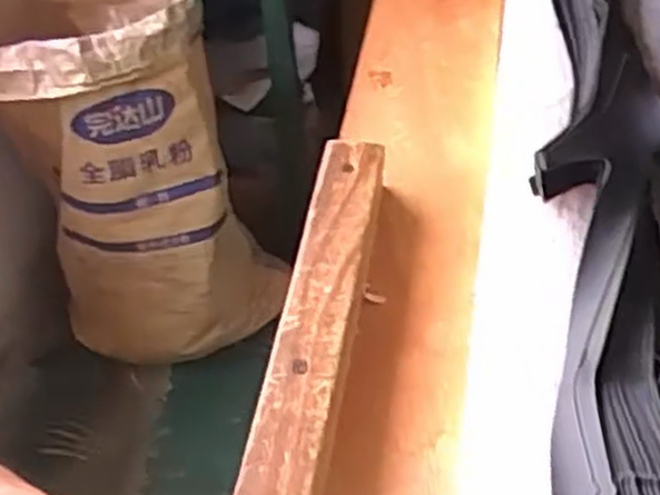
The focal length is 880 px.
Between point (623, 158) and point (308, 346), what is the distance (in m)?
0.22

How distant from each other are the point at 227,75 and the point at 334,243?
40.11 inches

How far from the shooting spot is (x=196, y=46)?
1272 millimetres

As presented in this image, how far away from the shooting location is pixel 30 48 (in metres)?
1.16

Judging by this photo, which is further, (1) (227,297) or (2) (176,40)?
(1) (227,297)

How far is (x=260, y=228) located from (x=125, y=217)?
1.754 feet

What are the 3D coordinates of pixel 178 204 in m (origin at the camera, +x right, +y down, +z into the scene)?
(-0.236, -0.068, 1.364)

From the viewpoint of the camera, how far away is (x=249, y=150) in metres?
1.63

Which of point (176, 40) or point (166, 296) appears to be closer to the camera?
point (176, 40)

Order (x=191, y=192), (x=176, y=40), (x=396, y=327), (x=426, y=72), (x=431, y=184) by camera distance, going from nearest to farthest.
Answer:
1. (x=396, y=327)
2. (x=431, y=184)
3. (x=426, y=72)
4. (x=176, y=40)
5. (x=191, y=192)

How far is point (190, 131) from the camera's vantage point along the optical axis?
1321mm

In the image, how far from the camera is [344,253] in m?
0.52

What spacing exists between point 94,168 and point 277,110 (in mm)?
369

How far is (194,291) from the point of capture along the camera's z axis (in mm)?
1470

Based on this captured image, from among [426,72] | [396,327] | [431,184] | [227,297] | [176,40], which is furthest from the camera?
[227,297]

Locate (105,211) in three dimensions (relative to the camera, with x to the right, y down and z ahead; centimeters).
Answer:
(-34.8, -5.5, 135.8)

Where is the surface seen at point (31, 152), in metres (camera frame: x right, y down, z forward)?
(-0.506, -0.161, 1.486)

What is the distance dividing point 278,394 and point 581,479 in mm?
156

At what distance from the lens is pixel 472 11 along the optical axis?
2.407 ft

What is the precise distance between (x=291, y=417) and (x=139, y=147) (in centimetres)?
90.1

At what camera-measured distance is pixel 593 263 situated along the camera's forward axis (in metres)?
0.47

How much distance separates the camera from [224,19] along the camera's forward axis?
4.799 feet

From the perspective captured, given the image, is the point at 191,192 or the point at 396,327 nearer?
the point at 396,327
